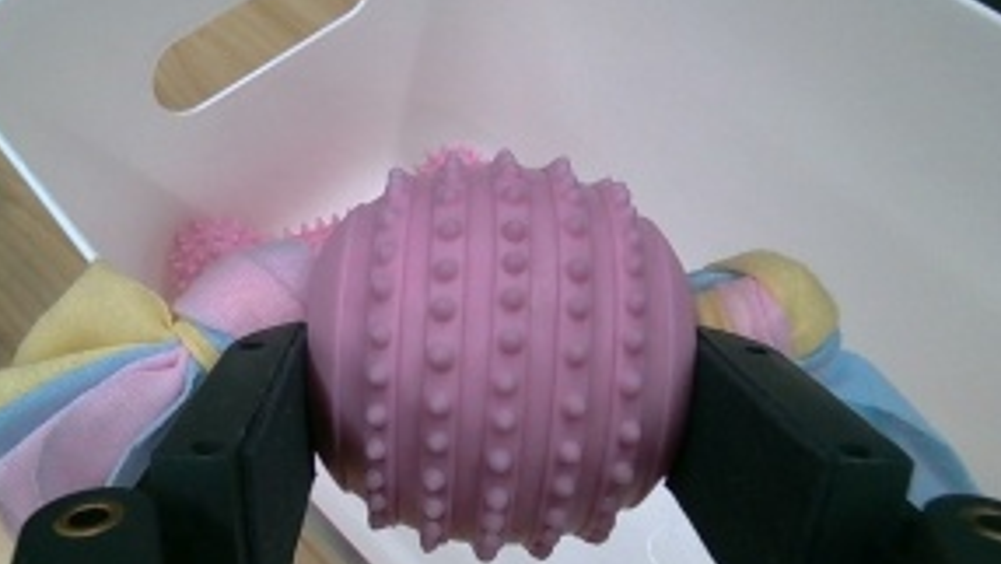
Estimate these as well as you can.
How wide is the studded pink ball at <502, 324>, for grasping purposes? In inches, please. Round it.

~2in

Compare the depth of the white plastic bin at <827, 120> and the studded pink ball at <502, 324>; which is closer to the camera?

the studded pink ball

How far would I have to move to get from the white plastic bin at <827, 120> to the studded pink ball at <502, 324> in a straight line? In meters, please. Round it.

~0.17m

